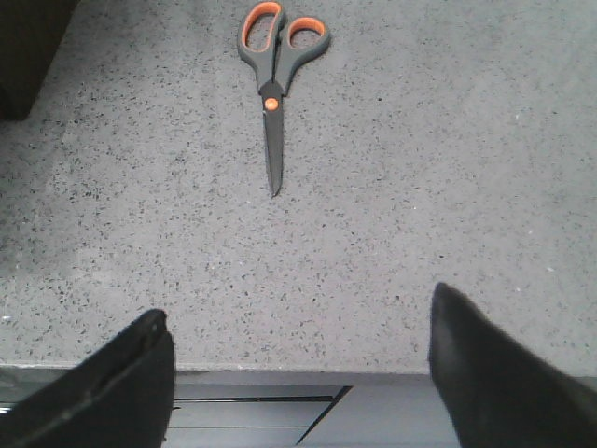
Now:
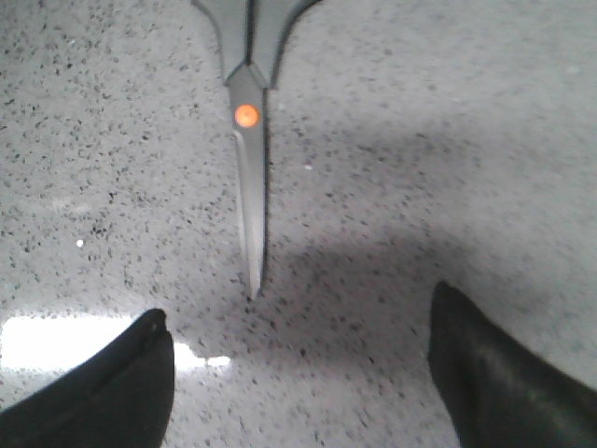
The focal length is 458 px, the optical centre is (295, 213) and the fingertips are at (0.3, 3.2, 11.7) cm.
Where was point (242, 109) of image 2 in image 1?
[269, 99]
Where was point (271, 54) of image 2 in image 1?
[287, 78]
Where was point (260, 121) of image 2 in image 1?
[279, 106]
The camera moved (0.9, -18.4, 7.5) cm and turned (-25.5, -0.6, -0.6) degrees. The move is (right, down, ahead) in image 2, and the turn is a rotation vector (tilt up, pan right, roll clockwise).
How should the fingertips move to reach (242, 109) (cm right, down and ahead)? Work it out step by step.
Match in image 1: (269, 99)
Lens distortion: small
With the camera's turn undone = (269, 99) rotated by (25.5, 0.6, 0.6) degrees = (271, -164)
Disparity in y = -164 - 109 = -273 px
Pixels from centre = -164 - 213 = -377 px
Depth = (focal length * move down - pixels from centre * move ahead) / disparity = (458 * (-18.4) - (-377) * 7.5) / (-273) = (-8427.2 - (-2827.5)) / (-273) = -5599.7 / (-273) = 20.5 cm
Right of the camera = (x - centre x) * depth / focal length = (242 - 295) * 20.5 / 458 = -2.4 cm
Down from the camera = (y - centre y) * depth / focal length = (109 - 213) * 20.5 / 458 = -4.7 cm
From the fingertips = (right, down, depth) - fingertips = (-2.4, -4.7, 20.5) - (0.3, 3.2, 11.7) = (-2.7, -7.9, 8.8) cm
If I closed now, would that point be between the fingertips? no
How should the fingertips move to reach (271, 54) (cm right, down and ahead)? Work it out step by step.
Match in image 1: (287, 78)
Lens distortion: small
With the camera's turn undone = (287, 78) rotated by (25.5, 0.6, 0.6) degrees = (293, -198)
Disparity in y = -198 - 54 = -252 px
Pixels from centre = -198 - 213 = -411 px
Depth = (focal length * move down - pixels from centre * move ahead) / disparity = (458 * (-18.4) - (-411) * 7.5) / (-252) = (-8427.2 - (-3082.5)) / (-252) = -5344.7 / (-252) = 21.2 cm
Right of the camera = (x - centre x) * depth / focal length = (271 - 295) * 21.2 / 458 = -1.1 cm
Down from the camera = (y - centre y) * depth / focal length = (54 - 213) * 21.2 / 458 = -7.4 cm
From the fingertips = (right, down, depth) - fingertips = (-1.1, -7.4, 21.2) - (0.3, 3.2, 11.7) = (-1.4, -10.6, 9.5) cm
If I closed now, would that point be between the fingertips? no
